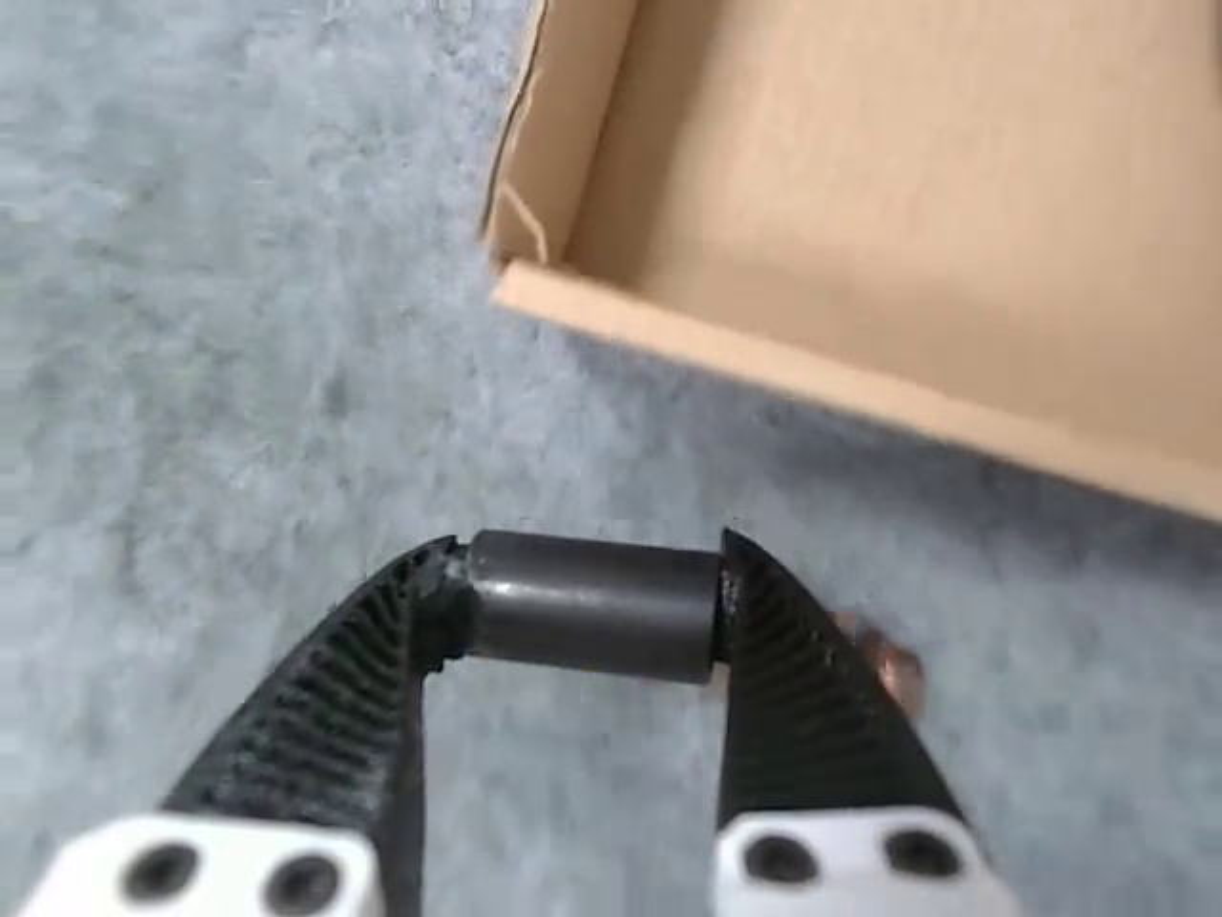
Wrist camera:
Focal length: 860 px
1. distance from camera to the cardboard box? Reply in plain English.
I'd say 5.6 in.
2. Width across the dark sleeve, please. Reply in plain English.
Close to 0.7 in.
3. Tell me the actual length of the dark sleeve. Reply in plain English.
Estimated 1.2 in.
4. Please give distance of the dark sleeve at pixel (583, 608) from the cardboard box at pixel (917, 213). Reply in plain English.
Around 3.3 in.
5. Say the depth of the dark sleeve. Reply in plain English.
It's roughly 4.4 in from the lens.
